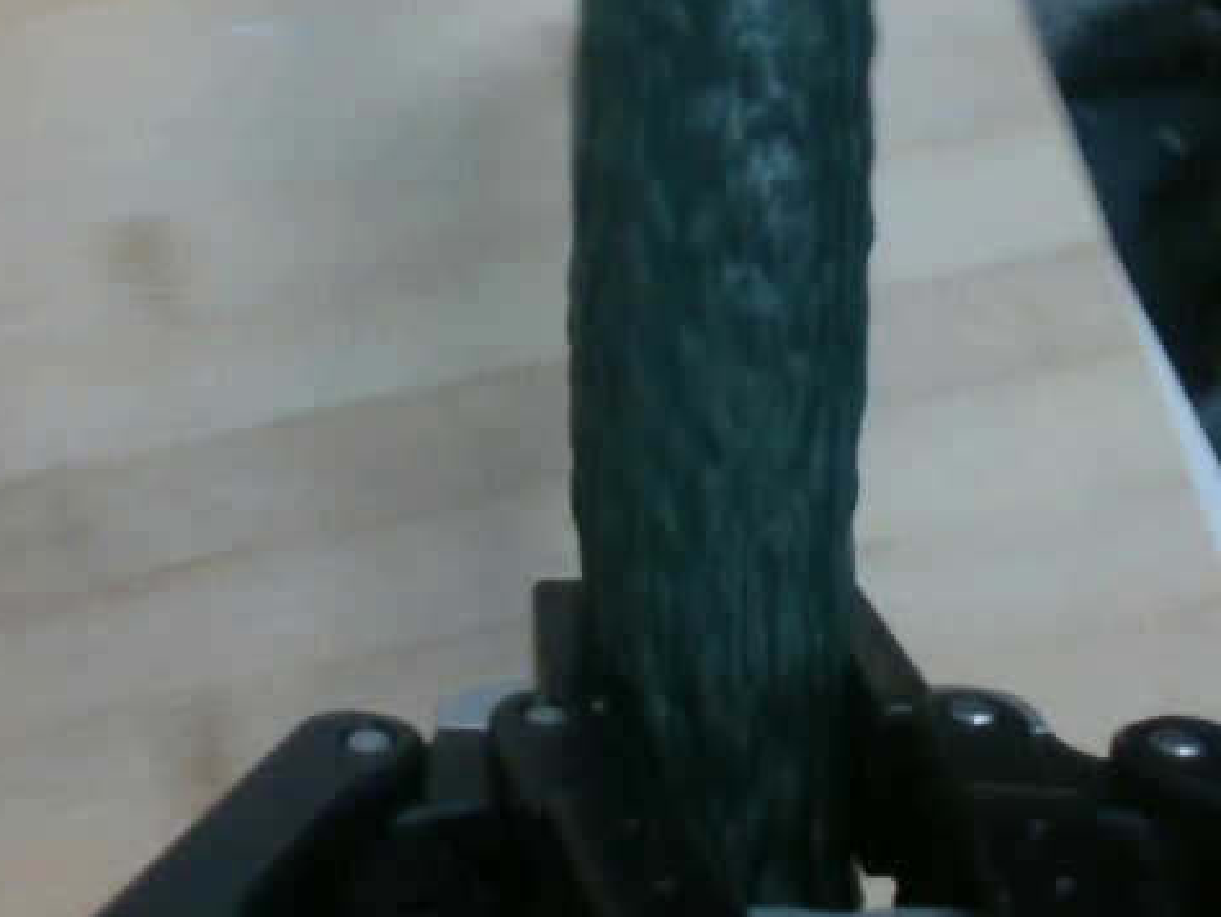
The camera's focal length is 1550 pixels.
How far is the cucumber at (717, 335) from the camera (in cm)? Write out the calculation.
Real span ≈ 2.8 cm
Edge pixels: (569, 333), (865, 337)
Span in pixels = sqrt((865 - 569)^2 + (337 - 333)^2) = 296 px
Distance from the camera = focal length * real span / span in pixels = 1550 * 2.8 / 296 = 14.7 cm
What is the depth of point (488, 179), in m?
0.318
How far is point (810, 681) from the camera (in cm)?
14.5
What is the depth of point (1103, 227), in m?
0.314
